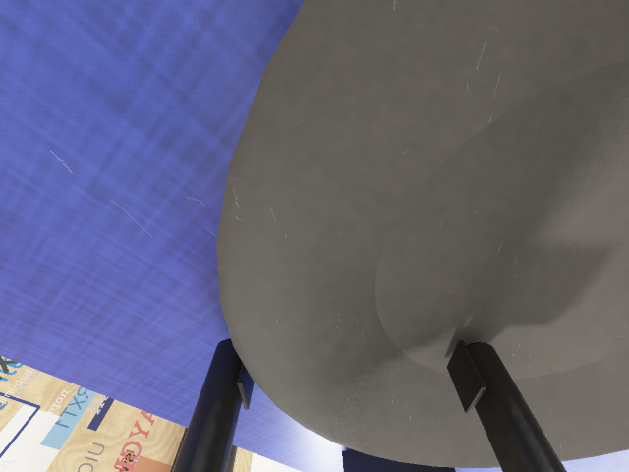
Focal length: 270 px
The plate near (436, 221) — depth? Roughly is fine. Answer: 3 inches
How far is the surface at (200, 330) from me, looking through this camera? Roughly is fine. Answer: 4 inches
distance from camera to the surface at (109, 459)? Roughly is fine. Answer: 14 inches
How far from the camera would you say the surface at (621, 155) is? Roughly is fine. Answer: 3 inches
Would you say the surface at (188, 43) is behind the surface at (136, 287), depth-wise, from the camera's view? True or false? Answer: false
What's the z-distance of the surface at (323, 203) from the camera? Roughly is fine. Answer: 3 inches
